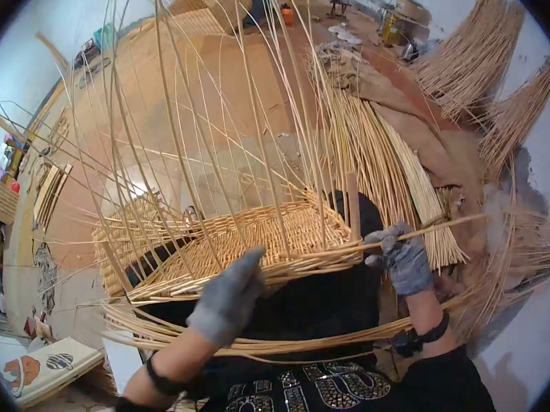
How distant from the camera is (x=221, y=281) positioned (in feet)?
0.734

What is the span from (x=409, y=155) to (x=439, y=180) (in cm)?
20.3

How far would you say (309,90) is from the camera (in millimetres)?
1111

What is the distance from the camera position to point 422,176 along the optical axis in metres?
0.806

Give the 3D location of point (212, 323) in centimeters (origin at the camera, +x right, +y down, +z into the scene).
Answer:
(-6.9, 13.0, 20.0)

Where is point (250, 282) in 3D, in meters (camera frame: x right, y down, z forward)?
(-0.029, 0.092, 0.242)

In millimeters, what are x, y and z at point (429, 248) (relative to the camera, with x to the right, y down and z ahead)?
(662, 175, 712)

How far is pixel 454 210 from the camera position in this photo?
0.657 metres

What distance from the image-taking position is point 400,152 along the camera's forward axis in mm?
893

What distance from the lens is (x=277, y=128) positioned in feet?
3.527

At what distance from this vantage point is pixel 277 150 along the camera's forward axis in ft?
3.161

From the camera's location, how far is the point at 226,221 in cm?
72.3

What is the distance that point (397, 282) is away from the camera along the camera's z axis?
0.272m
